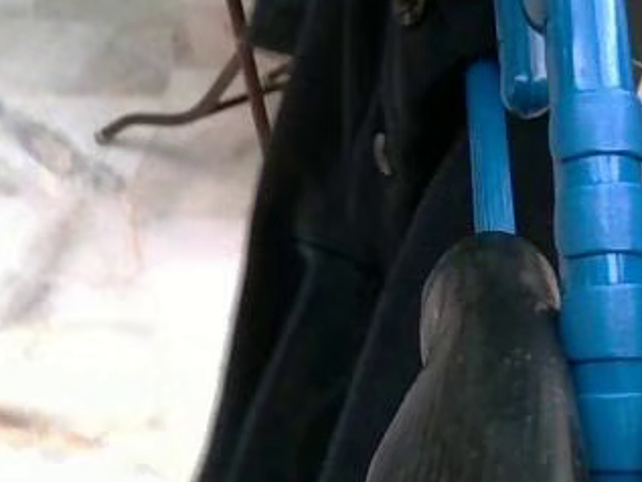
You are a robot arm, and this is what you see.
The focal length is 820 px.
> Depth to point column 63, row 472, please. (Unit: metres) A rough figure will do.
approx. 0.97 m
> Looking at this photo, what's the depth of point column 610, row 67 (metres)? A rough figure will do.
approx. 0.07 m
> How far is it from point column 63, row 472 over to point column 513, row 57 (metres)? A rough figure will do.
approx. 0.96 m
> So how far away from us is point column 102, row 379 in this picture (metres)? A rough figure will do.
approx. 1.08 m
